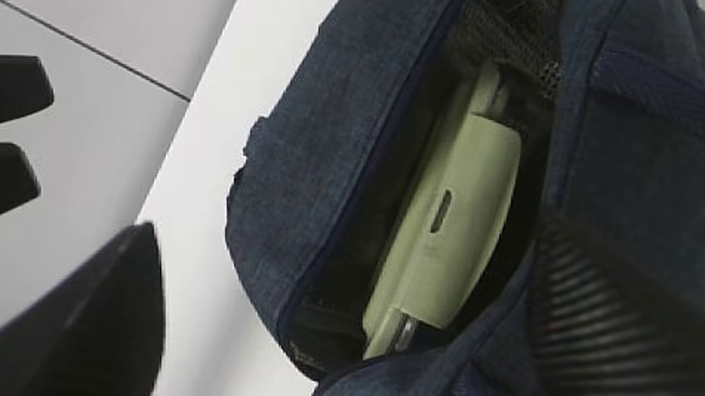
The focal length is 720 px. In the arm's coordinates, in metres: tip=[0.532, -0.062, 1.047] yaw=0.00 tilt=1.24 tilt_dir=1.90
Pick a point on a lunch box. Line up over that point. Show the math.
Lunch box: pixel (448, 233)
Going straight down, the gripper lands: below the picture
Gap right in the picture ≈ -0.071 m
Gap up in the picture ≈ 0.093 m
Picture right, in the arm's axes = (cos(yaw), sin(yaw)) = (cos(0.00), sin(0.00)) = (1.000, 0.000)
Picture up, in the arm's axes = (-sin(yaw), cos(yaw)) = (0.000, 1.000)
Move = gap right × picture right + gap up × picture up = -0.071 × (1.000, 0.000) + 0.093 × (0.000, 1.000) = (-0.071, 0.093) m
New position = tip + move = (0.532, -0.062) + (-0.071, 0.093) = (0.461, 0.031) m
Length of the move = √((-0.071)² + 0.093²) = 0.117 m
Lined up already (within 0.02 m)? 0.117 ≥ 0.02, so no
